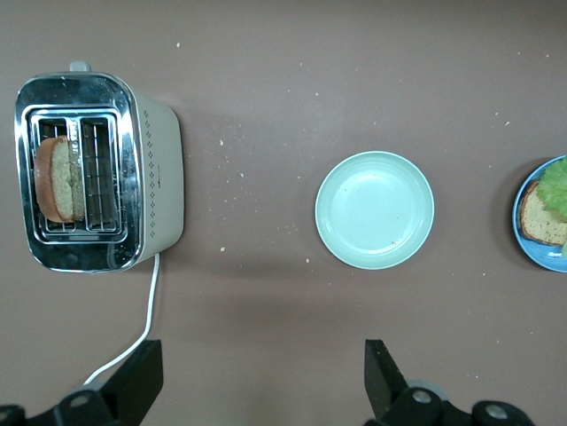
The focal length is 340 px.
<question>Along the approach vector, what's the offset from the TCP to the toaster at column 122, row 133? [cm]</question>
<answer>26.0 cm</answer>
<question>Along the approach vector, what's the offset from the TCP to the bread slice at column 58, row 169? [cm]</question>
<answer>23.8 cm</answer>
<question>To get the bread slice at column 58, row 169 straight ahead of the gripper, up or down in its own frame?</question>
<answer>Up</answer>
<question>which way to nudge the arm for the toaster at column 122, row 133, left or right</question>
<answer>Left</answer>
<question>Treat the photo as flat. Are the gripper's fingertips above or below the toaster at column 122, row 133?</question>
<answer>Below</answer>
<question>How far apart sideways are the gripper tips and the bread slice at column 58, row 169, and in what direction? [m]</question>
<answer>Left by 0.254 m</answer>
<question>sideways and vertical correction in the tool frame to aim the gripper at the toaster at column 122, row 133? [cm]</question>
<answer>Left by 18.8 cm, then up by 14.0 cm</answer>
